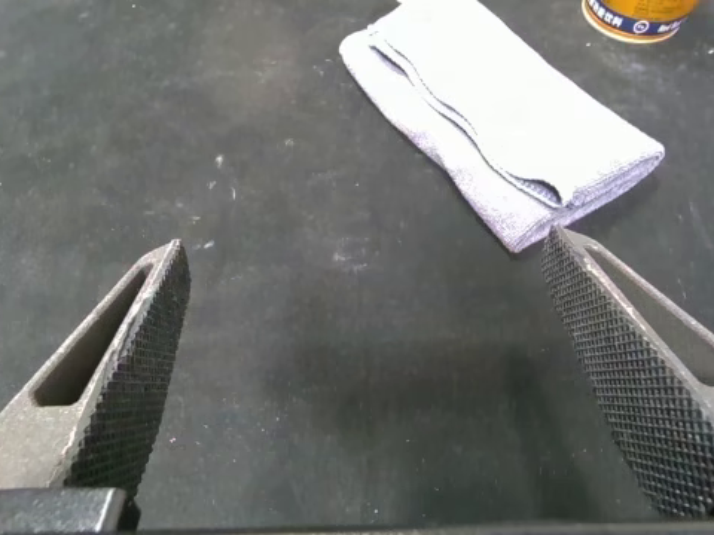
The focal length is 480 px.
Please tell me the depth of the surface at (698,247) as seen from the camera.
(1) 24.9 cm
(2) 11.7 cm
1
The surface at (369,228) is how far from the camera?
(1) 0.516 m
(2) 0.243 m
2
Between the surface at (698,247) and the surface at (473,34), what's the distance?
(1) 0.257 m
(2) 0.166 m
2
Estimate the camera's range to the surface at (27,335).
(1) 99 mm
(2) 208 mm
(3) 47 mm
2
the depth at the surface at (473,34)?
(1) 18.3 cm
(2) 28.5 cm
2
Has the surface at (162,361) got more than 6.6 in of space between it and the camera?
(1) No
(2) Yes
1
